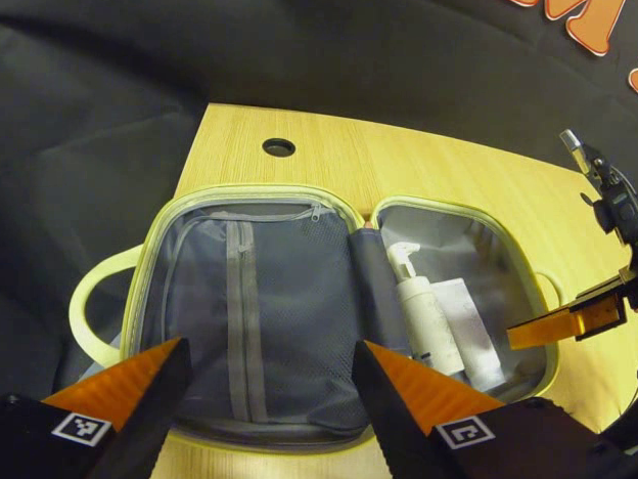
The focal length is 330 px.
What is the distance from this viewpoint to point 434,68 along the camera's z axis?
485mm

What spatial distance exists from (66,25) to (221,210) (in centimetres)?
46.2

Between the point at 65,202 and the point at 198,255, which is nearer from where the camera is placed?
the point at 198,255

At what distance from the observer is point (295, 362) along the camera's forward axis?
0.907 feet

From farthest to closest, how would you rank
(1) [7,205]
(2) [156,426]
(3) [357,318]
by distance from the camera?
(1) [7,205] → (3) [357,318] → (2) [156,426]

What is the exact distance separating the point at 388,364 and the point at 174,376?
9.5cm

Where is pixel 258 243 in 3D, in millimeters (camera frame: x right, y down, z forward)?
(-66, 5, 350)

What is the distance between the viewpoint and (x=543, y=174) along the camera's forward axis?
0.755 metres

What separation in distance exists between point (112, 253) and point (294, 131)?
1.862 feet

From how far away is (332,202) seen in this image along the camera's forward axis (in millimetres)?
393

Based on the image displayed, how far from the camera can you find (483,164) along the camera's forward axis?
68.6cm

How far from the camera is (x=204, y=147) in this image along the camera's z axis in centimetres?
53.3

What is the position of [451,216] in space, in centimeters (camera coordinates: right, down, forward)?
(18.8, -3.4, 43.6)

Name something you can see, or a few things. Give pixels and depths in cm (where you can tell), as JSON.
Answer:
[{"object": "pale handle", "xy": [87, 309]}, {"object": "lid", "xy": [255, 314], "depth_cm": 30.1}, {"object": "suitcase", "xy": [153, 254], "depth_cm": 29.0}, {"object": "pump bottle", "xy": [427, 314]}, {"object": "tube", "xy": [470, 330]}]

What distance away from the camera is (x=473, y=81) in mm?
509

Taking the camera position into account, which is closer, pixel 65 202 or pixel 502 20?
pixel 502 20

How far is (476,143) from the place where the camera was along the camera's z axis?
69.7cm
